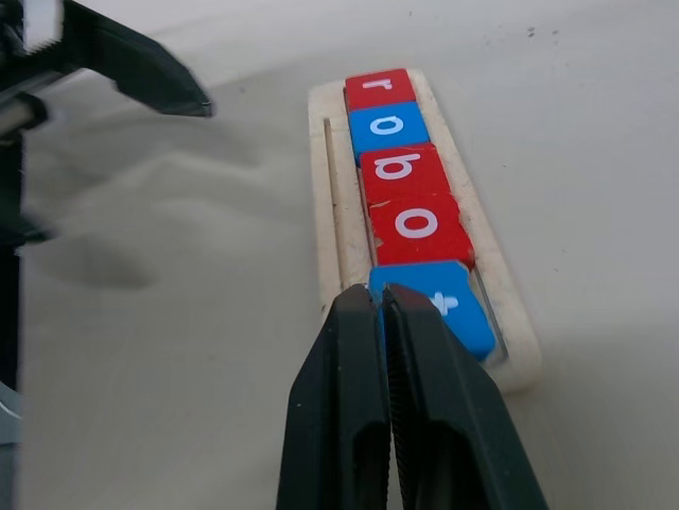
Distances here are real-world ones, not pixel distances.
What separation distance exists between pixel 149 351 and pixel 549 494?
0.393 feet

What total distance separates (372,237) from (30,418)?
0.123m

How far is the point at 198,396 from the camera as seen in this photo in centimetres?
12.4

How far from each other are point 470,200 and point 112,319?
133 millimetres

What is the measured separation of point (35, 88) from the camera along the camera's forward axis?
0.168 m

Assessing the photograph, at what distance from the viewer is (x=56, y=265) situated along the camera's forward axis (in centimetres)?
16.9

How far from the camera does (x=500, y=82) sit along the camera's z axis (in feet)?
0.648

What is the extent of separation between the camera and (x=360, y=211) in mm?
153

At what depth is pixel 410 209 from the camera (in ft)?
0.467

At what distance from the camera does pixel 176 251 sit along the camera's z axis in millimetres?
163

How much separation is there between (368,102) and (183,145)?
0.308 ft

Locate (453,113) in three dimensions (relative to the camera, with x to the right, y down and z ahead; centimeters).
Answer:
(5.4, -6.4, 18.9)

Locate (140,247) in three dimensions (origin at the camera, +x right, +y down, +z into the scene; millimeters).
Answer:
(-78, -3, 168)

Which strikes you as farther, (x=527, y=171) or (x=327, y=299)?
(x=527, y=171)

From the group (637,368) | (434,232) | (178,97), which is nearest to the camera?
(637,368)

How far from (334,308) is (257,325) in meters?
0.061

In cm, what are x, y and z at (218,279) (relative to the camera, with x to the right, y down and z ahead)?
(-4.2, 0.9, 15.1)

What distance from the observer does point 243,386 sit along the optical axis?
12.4 cm

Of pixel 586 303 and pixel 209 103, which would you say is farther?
pixel 209 103

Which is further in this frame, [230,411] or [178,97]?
[178,97]

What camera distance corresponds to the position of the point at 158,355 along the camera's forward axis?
13.5 centimetres

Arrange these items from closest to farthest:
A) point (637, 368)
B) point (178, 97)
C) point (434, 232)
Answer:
point (637, 368)
point (434, 232)
point (178, 97)
